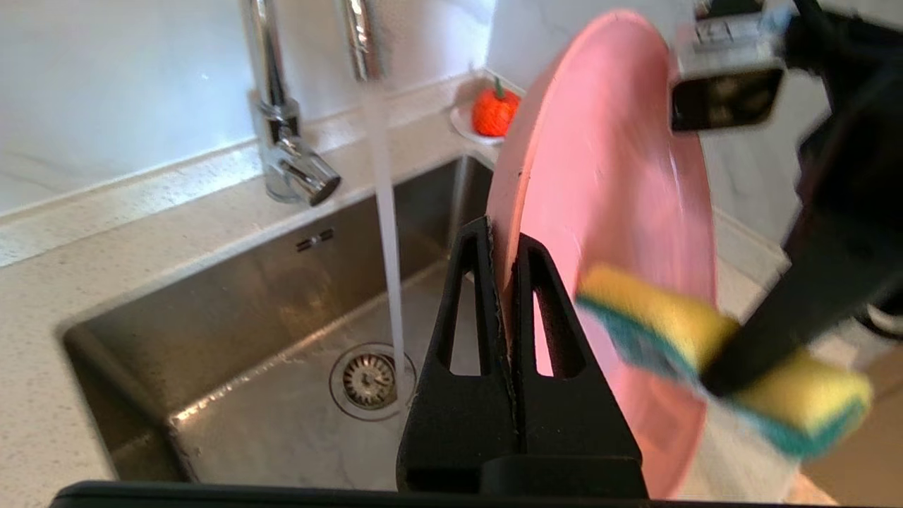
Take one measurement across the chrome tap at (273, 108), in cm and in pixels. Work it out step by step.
Physical span: about 16.9 cm
Endpoints: (244, 30), (311, 206)
Span in pixels = sqrt((311 - 244)^2 + (206 - 30)^2) = 188 px
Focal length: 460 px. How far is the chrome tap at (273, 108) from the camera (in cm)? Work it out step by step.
Distance from the camera = focal length * physical span / span in pixels = 460 * 16.9 / 188 = 41.4 cm
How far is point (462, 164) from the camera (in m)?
0.679
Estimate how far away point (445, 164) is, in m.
0.658
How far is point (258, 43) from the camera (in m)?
0.405
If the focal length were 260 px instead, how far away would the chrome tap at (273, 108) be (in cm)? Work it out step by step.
Distance from the camera = focal length * physical span / span in pixels = 260 * 16.9 / 188 = 23.4 cm
